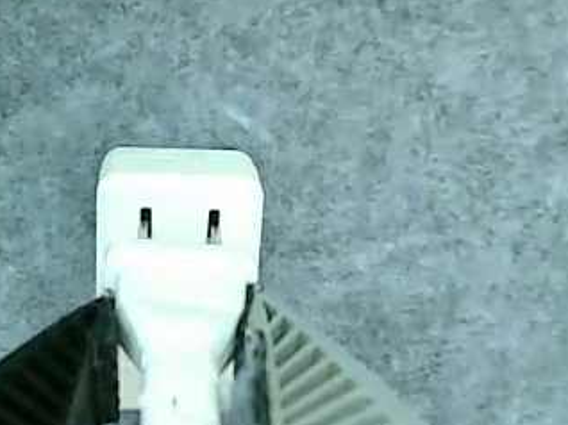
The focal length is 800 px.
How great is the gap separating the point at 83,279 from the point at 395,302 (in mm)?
65

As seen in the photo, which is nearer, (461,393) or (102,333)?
(102,333)

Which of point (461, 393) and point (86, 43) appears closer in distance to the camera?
point (86, 43)

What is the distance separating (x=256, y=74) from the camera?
15.4 centimetres

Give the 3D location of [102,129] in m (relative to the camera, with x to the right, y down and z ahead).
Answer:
(-0.035, -0.016, 0.154)

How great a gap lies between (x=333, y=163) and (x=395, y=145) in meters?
0.012

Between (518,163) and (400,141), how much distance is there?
23mm

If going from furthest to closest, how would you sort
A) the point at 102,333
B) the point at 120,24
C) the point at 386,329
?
the point at 386,329 > the point at 120,24 > the point at 102,333

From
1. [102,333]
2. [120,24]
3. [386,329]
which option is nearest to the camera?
[102,333]

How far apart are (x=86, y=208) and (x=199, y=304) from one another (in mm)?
39

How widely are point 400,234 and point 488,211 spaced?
0.018 metres

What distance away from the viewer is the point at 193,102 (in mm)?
154

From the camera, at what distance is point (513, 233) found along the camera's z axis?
16.9cm

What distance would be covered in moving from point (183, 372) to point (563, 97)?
0.297 ft

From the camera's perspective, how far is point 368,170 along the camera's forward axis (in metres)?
0.162

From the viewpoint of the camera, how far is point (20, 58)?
5.84 inches

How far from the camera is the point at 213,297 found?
0.442 feet

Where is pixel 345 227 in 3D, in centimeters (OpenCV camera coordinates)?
(1.2, 0.3, 16.5)

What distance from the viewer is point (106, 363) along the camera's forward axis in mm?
124

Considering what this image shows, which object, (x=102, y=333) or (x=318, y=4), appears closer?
(x=102, y=333)

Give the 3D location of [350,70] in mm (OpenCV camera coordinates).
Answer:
(13, -27, 156)

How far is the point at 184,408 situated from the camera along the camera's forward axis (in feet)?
0.394

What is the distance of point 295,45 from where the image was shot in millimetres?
153
